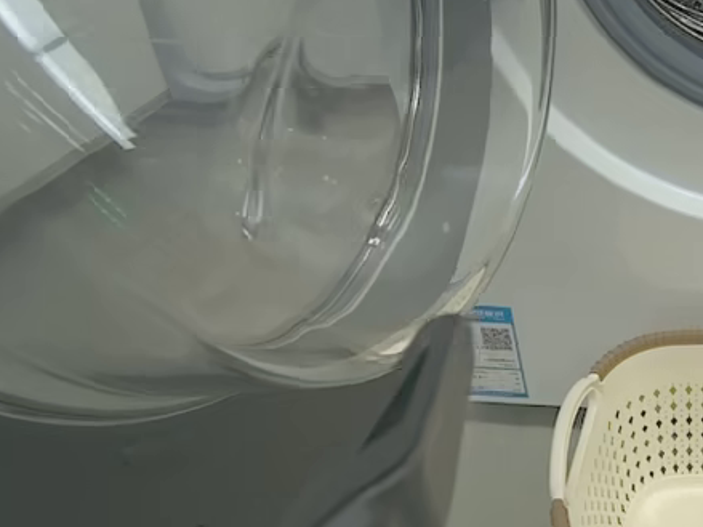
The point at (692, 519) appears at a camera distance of 22.2 inches.
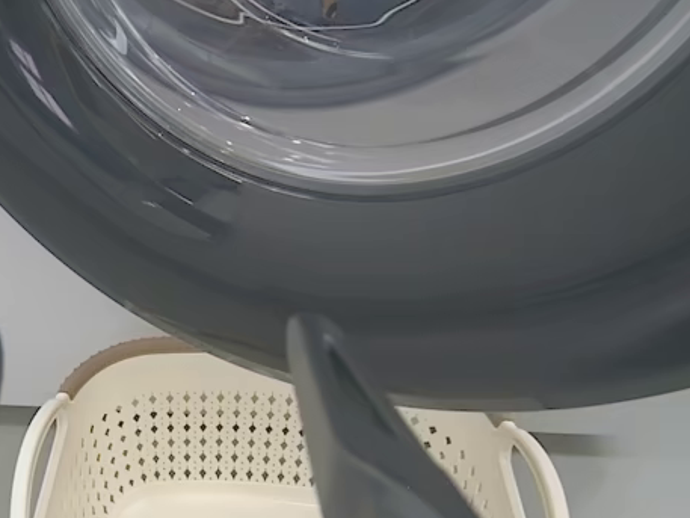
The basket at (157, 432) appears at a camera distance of 20.8 inches.
